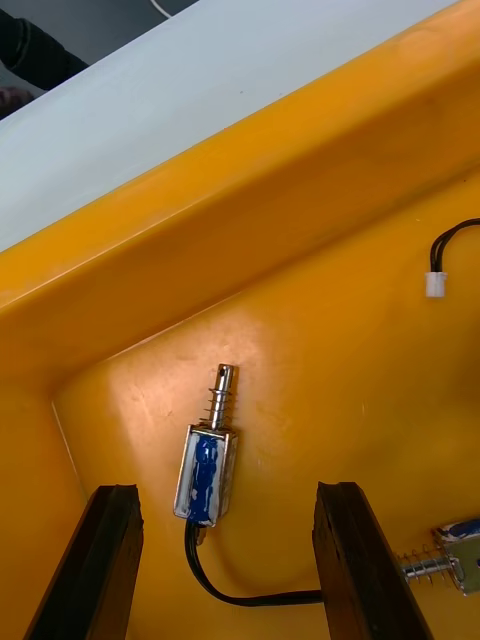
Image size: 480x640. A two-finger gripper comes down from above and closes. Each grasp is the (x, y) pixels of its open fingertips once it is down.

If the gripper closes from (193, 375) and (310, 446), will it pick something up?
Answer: No

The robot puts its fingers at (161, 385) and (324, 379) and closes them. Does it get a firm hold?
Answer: No

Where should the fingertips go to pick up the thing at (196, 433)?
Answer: [[159, 464], [263, 484]]

